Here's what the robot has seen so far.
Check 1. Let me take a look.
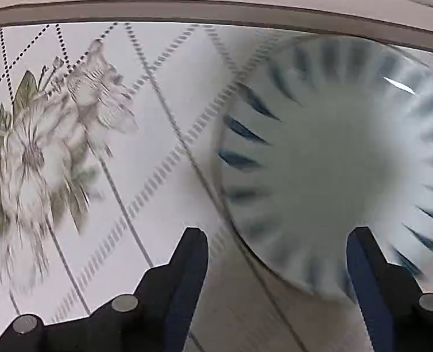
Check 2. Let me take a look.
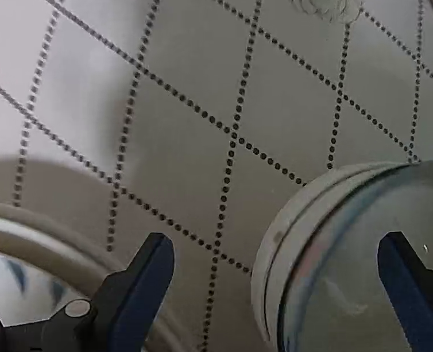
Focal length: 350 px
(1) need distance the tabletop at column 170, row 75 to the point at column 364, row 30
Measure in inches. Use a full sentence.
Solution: A straight line from the tabletop at column 170, row 75 to the point at column 364, row 30 would be 4.7 inches long.
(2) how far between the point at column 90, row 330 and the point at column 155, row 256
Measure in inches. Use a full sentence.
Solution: The distance separating the point at column 90, row 330 and the point at column 155, row 256 is roughly 1.3 inches.
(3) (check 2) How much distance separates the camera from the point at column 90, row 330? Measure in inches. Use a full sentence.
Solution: The estimated depth of the point at column 90, row 330 from the camera is 2.9 inches.
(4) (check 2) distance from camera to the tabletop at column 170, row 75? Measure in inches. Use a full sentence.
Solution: Seen from the camera, the tabletop at column 170, row 75 lies at a depth of 7.0 inches.
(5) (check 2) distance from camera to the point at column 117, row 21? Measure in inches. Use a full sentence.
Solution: Relative to the camera, the point at column 117, row 21 sits at a depth of 6.8 inches.
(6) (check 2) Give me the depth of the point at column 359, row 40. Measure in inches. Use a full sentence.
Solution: Along the camera's viewing axis, the point at column 359, row 40 is 7.4 inches out.
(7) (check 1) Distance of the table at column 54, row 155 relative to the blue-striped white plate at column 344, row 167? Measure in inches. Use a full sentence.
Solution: The blue-striped white plate at column 344, row 167 and the table at column 54, row 155 are 8.2 inches apart.
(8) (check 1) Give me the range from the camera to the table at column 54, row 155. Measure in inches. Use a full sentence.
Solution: In camera coordinates, the table at column 54, row 155 has a depth of 9.4 inches.
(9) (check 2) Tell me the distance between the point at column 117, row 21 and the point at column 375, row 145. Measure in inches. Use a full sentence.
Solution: The actual distance between the point at column 117, row 21 and the point at column 375, row 145 is close to 6.5 inches.
